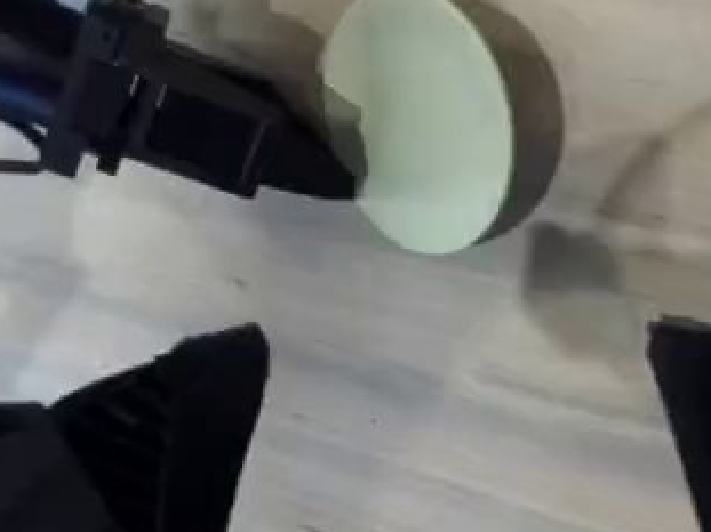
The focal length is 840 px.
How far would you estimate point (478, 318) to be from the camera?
1.267ft

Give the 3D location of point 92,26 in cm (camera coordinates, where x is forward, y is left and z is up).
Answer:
(30.7, 9.1, 8.4)

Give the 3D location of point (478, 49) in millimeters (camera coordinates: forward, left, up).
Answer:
(328, -49, 86)

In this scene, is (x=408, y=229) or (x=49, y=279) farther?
(x=49, y=279)

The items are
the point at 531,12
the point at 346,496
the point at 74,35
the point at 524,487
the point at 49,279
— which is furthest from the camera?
the point at 49,279

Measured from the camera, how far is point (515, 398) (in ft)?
1.262

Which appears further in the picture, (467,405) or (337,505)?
(337,505)

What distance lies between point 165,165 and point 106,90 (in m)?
0.036

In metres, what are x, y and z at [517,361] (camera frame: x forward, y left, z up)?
(0.381, -0.075, -0.045)

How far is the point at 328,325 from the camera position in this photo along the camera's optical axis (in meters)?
0.422

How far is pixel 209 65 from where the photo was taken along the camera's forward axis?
1.267ft

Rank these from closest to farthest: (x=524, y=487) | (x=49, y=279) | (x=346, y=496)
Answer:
(x=524, y=487) < (x=346, y=496) < (x=49, y=279)

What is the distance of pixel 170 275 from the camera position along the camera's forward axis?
45.8cm

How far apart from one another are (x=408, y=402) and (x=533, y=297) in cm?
8.5

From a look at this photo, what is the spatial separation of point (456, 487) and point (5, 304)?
0.284 metres

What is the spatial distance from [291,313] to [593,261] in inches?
6.12

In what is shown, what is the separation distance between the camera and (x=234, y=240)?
436mm

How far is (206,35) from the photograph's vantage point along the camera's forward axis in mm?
424

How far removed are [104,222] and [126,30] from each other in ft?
0.584

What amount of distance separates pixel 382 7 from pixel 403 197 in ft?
0.264

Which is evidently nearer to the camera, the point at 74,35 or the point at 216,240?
the point at 74,35

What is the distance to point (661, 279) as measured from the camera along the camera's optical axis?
0.347m

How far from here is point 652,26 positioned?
33.4 centimetres
